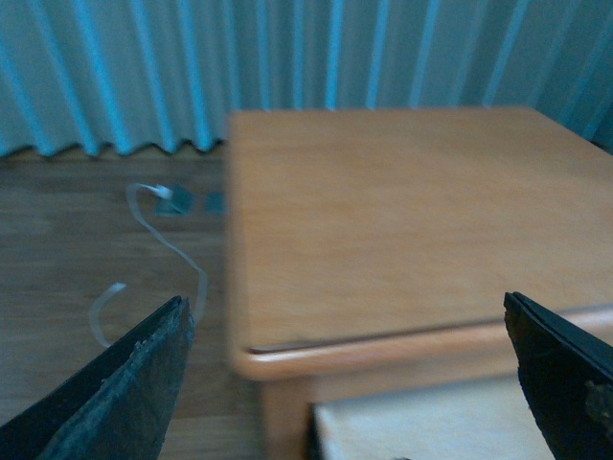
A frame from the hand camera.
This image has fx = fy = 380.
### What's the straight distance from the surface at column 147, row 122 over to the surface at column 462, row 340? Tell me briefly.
~148.4 centimeters

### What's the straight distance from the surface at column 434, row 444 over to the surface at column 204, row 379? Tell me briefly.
~53.0 centimeters

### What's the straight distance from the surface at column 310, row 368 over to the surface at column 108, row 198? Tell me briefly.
~127.7 centimeters

